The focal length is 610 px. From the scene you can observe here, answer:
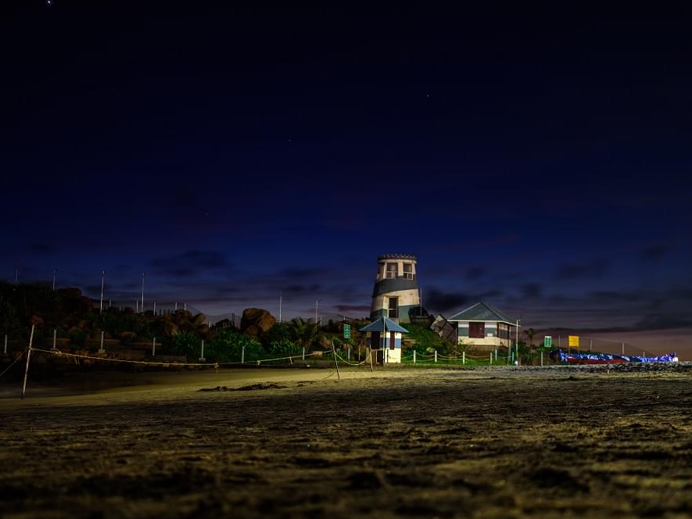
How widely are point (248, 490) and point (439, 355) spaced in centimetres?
4824

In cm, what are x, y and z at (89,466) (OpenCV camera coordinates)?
(-181, 146, 421)

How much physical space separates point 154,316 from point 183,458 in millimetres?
48261

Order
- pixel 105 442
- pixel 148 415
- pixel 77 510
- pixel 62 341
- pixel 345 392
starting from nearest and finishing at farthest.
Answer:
1. pixel 77 510
2. pixel 105 442
3. pixel 148 415
4. pixel 345 392
5. pixel 62 341

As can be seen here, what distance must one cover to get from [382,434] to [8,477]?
3241 millimetres

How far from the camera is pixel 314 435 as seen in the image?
5.88 metres

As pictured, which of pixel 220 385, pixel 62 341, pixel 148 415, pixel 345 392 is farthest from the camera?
pixel 62 341

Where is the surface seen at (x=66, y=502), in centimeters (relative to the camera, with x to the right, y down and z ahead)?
(-147, 128, 313)

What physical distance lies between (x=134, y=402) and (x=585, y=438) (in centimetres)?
978

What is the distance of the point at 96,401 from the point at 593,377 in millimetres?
15804

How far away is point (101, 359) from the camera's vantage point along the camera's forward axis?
2592 cm

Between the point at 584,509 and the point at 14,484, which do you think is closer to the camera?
the point at 584,509

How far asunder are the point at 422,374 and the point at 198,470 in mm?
22407

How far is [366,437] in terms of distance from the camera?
5709 mm

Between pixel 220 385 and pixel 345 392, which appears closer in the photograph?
pixel 345 392

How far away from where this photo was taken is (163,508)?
2971 mm

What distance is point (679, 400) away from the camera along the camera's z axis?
32.7 ft

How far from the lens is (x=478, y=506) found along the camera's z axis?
9.91 feet

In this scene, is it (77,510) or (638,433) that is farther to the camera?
(638,433)

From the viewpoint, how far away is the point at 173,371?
29.7 m

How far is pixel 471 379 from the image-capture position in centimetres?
1941

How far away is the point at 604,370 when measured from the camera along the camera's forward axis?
29.0 metres

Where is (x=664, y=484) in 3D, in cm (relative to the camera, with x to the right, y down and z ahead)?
(181, 128, 354)
